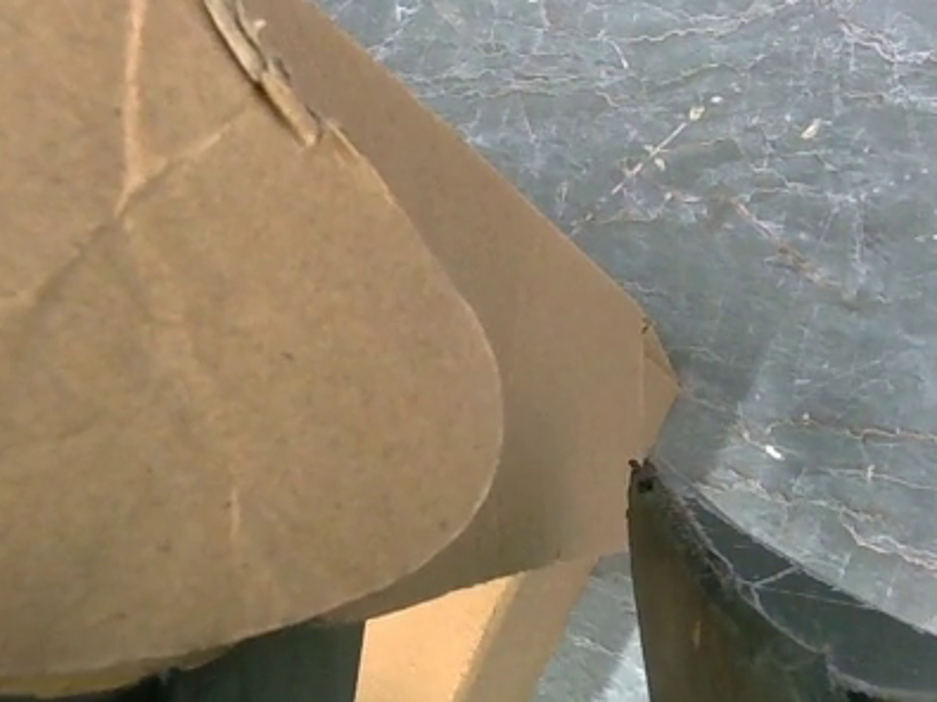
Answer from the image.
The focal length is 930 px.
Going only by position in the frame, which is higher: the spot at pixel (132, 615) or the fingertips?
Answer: The fingertips
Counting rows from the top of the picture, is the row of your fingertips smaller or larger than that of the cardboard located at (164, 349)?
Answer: Larger
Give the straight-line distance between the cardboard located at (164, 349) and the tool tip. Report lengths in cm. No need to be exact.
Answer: Approximately 9 cm
